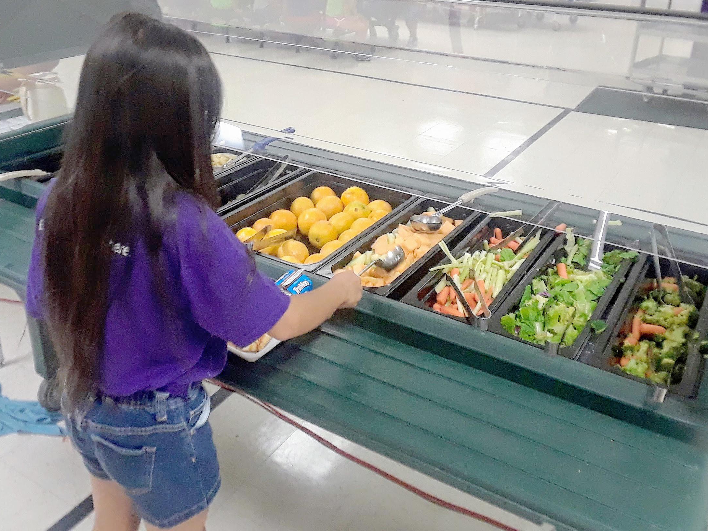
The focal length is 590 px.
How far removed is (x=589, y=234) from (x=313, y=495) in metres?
1.08

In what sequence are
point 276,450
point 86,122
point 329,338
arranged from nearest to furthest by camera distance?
point 86,122 → point 329,338 → point 276,450

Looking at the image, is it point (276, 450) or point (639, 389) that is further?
point (276, 450)

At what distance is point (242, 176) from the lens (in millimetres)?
1877

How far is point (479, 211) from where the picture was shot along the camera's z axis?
152 centimetres

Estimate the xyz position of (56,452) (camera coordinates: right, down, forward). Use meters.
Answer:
(-0.95, 0.59, 1.86)

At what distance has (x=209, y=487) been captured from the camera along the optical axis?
1.16 meters

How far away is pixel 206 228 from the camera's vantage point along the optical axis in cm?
89

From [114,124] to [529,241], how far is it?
1.04 meters

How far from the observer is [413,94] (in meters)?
1.31

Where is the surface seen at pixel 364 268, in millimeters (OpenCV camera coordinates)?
(24, 8, 1381)

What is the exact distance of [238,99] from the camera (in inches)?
57.0

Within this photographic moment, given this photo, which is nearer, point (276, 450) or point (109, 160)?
point (109, 160)

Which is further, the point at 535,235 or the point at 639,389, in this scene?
the point at 535,235

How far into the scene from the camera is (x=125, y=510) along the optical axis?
1.33 metres

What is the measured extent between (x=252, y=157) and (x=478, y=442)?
1247 mm

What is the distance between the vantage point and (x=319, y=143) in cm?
137

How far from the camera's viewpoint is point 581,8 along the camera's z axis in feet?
3.22

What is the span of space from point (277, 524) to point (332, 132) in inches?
43.1

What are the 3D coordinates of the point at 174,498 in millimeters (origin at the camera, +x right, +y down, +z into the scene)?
(-340, 440, 1109)

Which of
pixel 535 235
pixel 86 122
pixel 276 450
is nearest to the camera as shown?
pixel 86 122

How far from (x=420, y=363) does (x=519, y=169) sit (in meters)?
0.43

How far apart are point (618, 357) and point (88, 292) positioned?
3.23ft
